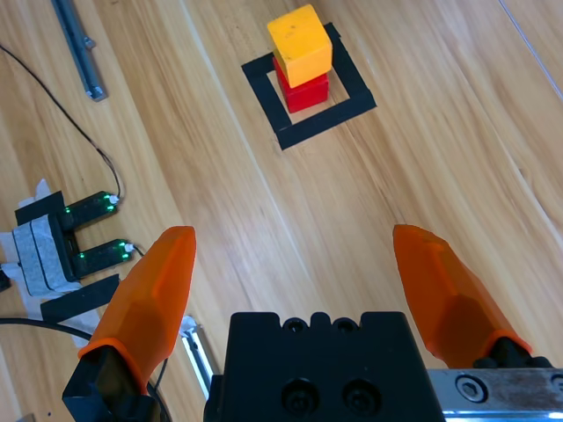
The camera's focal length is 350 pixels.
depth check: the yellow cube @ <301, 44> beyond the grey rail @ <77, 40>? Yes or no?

no

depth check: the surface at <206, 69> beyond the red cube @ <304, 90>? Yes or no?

yes

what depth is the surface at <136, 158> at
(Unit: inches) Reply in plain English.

The surface at <136, 158> sits 14.0 inches from the camera.

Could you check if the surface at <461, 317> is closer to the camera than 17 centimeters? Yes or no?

yes

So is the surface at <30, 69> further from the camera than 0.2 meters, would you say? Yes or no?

yes

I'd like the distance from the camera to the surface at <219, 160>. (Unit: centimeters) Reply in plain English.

The surface at <219, 160> has a depth from the camera of 34.7 centimeters.

